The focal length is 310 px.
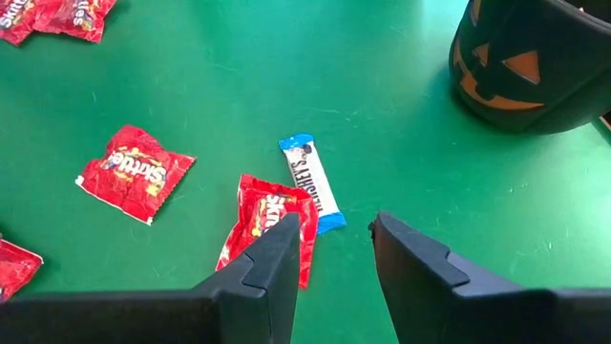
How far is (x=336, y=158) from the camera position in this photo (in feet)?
0.961

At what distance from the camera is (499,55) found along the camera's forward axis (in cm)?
24.2

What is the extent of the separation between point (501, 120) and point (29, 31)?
50.2 cm

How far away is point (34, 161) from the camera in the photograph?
27.9 cm

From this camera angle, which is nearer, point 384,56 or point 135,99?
point 135,99

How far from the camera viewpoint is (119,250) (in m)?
0.250

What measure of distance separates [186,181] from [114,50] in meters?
0.187

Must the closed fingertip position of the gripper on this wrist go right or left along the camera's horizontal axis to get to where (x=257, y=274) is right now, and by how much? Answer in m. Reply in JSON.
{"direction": "left", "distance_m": 0.022}

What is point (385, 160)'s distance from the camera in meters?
0.295

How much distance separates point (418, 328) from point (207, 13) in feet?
1.315

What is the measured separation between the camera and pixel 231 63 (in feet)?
1.106

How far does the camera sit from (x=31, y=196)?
0.266 metres

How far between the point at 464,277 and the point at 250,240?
20.1cm

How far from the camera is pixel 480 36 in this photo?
25.4 centimetres

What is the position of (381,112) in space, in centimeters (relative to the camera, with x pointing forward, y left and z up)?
(31.8, -7.3, 6.2)

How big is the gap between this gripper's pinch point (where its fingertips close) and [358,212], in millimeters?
166

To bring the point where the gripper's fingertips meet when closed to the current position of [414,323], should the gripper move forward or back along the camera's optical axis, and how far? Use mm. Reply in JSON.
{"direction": "back", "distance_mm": 36}

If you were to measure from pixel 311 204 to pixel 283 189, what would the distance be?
27mm

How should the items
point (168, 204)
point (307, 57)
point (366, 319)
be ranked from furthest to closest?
point (307, 57) → point (168, 204) → point (366, 319)

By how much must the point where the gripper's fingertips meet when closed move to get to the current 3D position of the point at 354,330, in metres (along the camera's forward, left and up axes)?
(0.123, -0.023, -0.100)

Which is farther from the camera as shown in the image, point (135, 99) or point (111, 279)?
point (135, 99)

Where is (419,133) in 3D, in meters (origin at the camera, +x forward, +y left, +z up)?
(0.309, -0.109, 0.039)

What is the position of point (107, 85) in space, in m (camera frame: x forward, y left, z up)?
(0.318, 0.211, 0.090)

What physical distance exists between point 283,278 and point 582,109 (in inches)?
11.56

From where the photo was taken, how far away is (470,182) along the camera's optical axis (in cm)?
28.8

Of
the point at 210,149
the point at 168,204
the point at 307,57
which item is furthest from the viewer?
the point at 307,57
